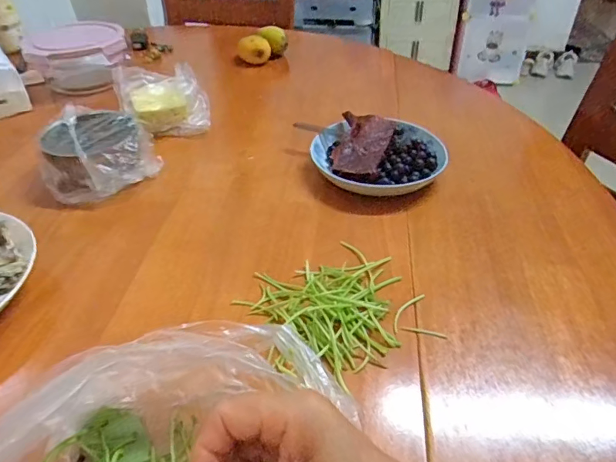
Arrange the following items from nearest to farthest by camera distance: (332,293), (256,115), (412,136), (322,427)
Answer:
(322,427) → (332,293) → (412,136) → (256,115)

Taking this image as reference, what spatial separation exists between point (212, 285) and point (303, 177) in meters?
0.21

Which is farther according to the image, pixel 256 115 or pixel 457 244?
pixel 256 115

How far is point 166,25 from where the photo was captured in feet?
4.71

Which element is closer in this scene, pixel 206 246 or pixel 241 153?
pixel 206 246

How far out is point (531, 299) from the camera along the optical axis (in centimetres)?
43.1

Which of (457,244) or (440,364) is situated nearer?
(440,364)

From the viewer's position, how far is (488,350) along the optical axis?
1.269 feet

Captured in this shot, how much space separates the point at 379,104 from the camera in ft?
2.54

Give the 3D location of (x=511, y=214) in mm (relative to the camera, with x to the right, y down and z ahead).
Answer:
(244, -19, 532)

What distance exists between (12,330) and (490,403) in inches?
16.55

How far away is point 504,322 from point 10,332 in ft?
1.48

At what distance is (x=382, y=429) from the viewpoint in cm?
33.7

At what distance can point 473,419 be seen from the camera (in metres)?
0.34

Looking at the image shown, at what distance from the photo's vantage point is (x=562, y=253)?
48.0 cm

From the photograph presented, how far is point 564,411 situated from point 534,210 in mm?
267

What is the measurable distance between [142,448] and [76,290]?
0.19 m

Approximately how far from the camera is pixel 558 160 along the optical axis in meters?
0.62

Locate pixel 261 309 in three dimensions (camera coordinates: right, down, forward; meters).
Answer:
(-0.044, 0.075, 0.430)

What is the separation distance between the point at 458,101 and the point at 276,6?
859 mm

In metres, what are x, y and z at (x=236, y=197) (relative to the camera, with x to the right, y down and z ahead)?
(-0.090, -0.042, 0.573)

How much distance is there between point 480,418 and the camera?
0.34m

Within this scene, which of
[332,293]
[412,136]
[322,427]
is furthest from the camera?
[412,136]
